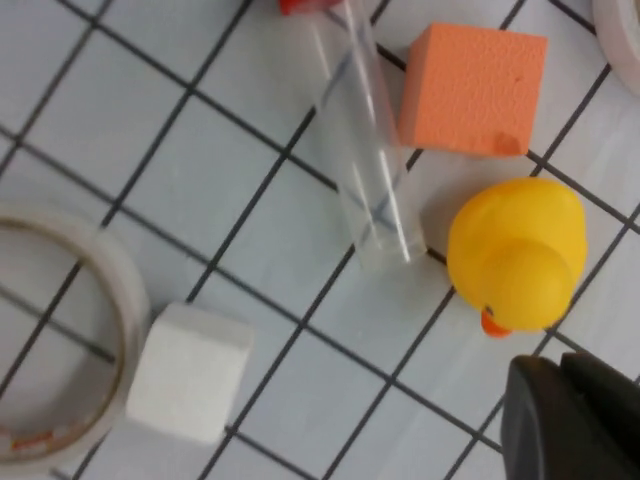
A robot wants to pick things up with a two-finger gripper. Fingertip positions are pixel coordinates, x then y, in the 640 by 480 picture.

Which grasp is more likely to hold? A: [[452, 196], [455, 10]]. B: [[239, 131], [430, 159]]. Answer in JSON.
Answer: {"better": "A", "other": "finger_hits_object"}

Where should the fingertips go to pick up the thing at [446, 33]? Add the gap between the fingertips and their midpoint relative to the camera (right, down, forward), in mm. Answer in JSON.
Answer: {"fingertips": [[373, 95], [542, 118]], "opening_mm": 59, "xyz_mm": [47, -48, 211]}

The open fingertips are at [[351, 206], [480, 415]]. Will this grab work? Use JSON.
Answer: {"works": false, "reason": "misses"}

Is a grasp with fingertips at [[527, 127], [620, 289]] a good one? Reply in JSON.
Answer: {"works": false, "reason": "slips"}

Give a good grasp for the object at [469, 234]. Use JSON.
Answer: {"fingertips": [[509, 348], [522, 151]]}

